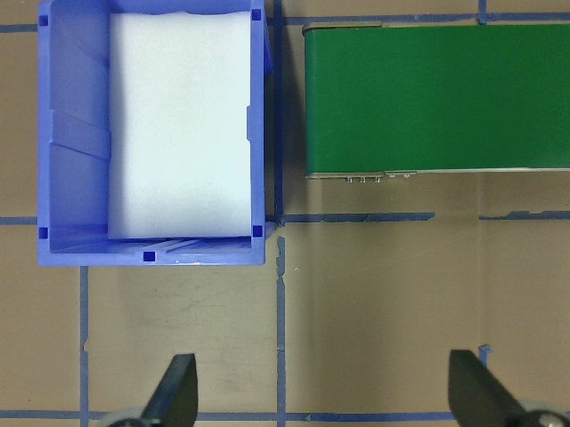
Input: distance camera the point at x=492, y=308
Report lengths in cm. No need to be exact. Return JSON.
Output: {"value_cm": 49}
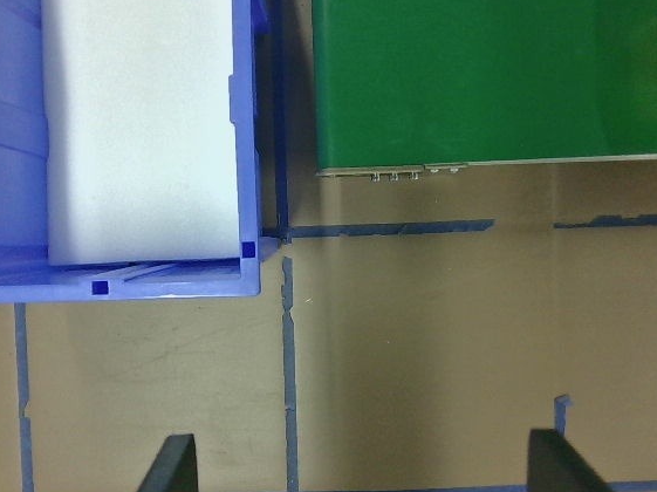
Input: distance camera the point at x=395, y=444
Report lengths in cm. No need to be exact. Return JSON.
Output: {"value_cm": 49}
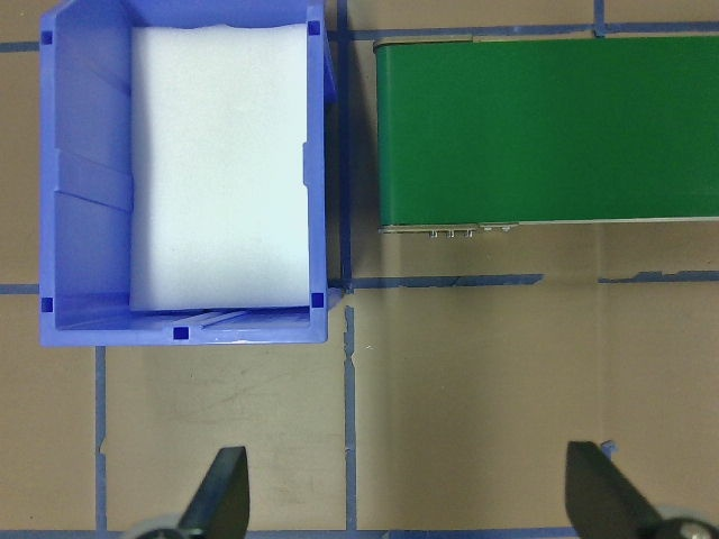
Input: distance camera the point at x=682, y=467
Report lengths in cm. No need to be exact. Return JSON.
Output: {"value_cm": 49}
